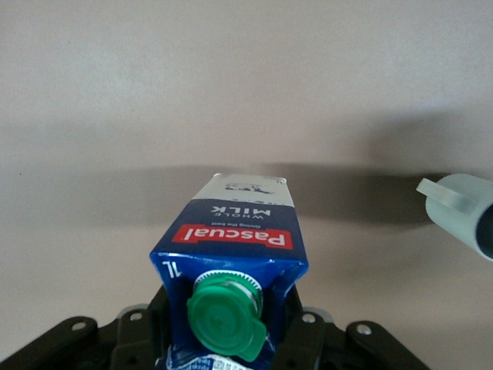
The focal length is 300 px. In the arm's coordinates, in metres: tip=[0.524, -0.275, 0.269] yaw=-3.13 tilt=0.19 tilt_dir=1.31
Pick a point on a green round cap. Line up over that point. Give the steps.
Green round cap: pixel (225, 304)
Where the gripper would land: (230, 301)
Gap right in the picture ≈ 0.003 m
Gap up in the picture ≈ 0.026 m
Picture right, in the arm's axes = (cos(yaw), sin(yaw)) = (cos(-3.13), sin(-3.13)) = (-1.000, -0.012)
Picture up, in the arm's axes = (-sin(yaw), cos(yaw)) = (0.012, -1.000)
Move = gap right · picture right + gap up · picture up = 0.003 · (-1.000, -0.012) + 0.026 · (0.012, -1.000) = (-0.003, -0.026) m
Goal = tip + move = (0.524, -0.275) + (-0.003, -0.026) = (0.521, -0.301) m
Length of the move = √((-0.003)² + (-0.026)²) = 0.026 m
Lined up to begin with (within 0.02 m)? 0.026 ≥ 0.02, so no
